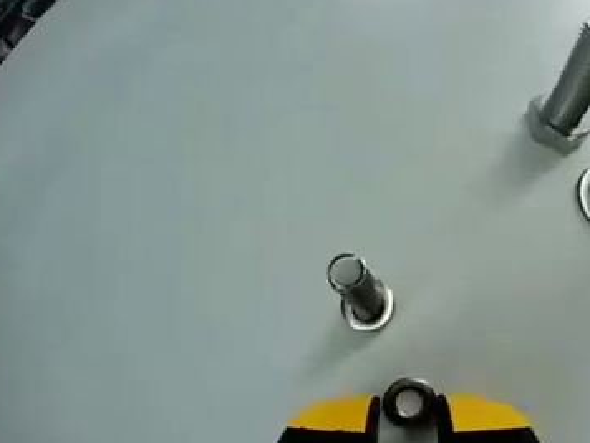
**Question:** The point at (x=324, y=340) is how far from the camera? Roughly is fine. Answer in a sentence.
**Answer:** The point at (x=324, y=340) is at a depth of 131 mm.

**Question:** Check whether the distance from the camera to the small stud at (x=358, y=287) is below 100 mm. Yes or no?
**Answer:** yes

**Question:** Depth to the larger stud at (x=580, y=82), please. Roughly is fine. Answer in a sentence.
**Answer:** Looking through the camera, the larger stud at (x=580, y=82) is about 94 mm away.

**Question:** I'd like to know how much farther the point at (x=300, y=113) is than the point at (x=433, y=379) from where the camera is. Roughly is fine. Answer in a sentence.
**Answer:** The depth gap between the point at (x=433, y=379) and the farther point at (x=300, y=113) is 63 mm.

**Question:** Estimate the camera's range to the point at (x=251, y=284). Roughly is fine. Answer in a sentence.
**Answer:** In camera coordinates, the point at (x=251, y=284) has a depth of 148 mm.

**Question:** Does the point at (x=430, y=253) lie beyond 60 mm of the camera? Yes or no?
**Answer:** yes

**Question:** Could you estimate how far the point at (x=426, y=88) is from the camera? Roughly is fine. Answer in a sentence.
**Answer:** From the viewpoint of this photo, the point at (x=426, y=88) is 160 mm away.

